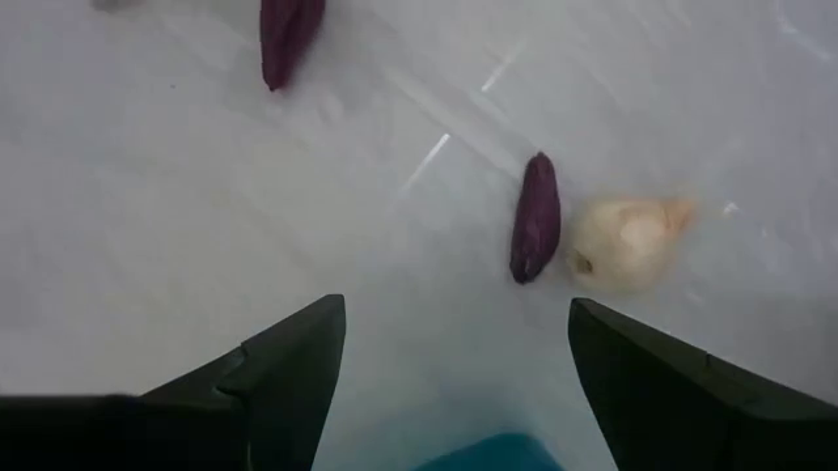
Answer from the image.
the small dark purple eggplant at pixel (x=537, y=229) maximum length (centimeters) = 5.7
the beige bulb - width (centimeters) = 3.9
required jaw opening for the small dark purple eggplant at pixel (x=537, y=229) (centimeters) = 1.9
lens-to-beige bulb distance (centimeters) = 16.0
distance camera to the small dark purple eggplant at pixel (x=537, y=229) (centimeters) = 18.6
